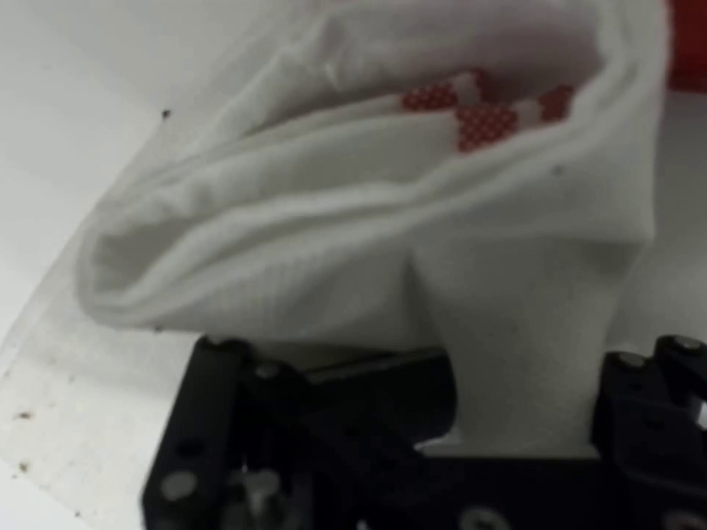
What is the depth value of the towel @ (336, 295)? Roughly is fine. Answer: 13 cm
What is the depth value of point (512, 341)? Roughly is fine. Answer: 13 cm
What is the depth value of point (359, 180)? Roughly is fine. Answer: 13 cm
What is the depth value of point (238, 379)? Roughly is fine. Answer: 12 cm
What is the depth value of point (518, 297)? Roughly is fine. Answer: 13 cm
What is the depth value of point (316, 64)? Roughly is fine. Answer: 13 cm
